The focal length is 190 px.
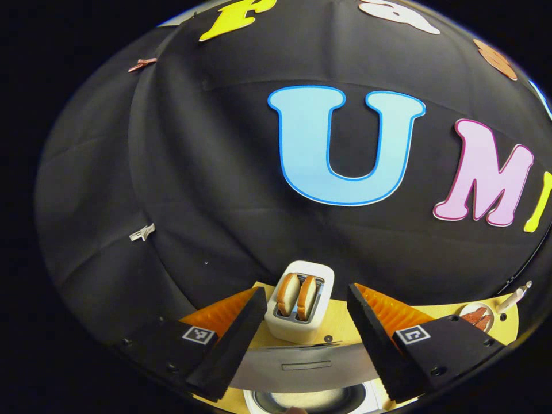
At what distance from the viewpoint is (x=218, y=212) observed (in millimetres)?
501

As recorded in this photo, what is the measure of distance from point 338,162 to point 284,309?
35.9cm

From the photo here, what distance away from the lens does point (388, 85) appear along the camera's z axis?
237mm

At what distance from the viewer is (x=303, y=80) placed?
11.43 inches

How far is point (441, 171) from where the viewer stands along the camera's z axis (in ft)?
0.889

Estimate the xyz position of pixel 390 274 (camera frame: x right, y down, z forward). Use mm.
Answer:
(336, 232, 437)

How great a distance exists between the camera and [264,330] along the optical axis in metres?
0.419

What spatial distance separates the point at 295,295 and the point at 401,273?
0.341m

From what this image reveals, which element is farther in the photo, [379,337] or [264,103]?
[264,103]

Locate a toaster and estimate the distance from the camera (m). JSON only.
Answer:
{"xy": [299, 307], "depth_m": 0.310}

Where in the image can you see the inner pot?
(309,399)

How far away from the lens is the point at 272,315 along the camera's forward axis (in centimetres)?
32.5

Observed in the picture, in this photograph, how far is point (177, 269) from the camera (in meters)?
0.629

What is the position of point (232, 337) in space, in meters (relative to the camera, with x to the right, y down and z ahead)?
(-0.028, 0.080, 0.075)

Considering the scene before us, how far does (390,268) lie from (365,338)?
0.455m

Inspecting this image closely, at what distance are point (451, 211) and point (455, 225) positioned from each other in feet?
0.175

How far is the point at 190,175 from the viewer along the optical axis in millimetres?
468

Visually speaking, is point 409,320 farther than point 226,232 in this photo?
No

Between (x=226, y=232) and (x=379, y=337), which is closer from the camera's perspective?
(x=379, y=337)
